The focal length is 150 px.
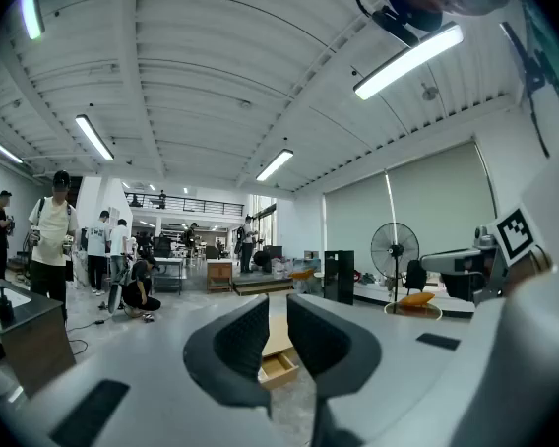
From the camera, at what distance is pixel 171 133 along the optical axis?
1.894 meters

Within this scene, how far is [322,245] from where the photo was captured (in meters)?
3.822

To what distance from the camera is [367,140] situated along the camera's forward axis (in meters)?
2.200

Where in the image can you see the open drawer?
(279,365)

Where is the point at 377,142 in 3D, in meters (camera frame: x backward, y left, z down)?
(-2.218, -1.792, -1.471)

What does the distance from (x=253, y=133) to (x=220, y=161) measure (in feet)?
3.905

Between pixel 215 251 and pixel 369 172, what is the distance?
4.089m

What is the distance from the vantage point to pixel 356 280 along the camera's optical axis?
2.843 m

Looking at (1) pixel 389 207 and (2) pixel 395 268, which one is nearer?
(2) pixel 395 268

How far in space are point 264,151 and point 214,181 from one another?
6.233ft

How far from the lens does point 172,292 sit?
9.176 feet

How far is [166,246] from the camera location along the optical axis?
3.315m

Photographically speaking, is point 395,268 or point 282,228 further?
point 282,228

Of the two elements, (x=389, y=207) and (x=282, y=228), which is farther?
(x=282, y=228)

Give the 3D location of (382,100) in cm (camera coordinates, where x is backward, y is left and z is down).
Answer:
(-135.4, -134.2, -157.7)

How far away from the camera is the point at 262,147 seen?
241.0 centimetres

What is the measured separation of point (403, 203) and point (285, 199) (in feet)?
10.821

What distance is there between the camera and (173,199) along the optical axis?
538.3cm
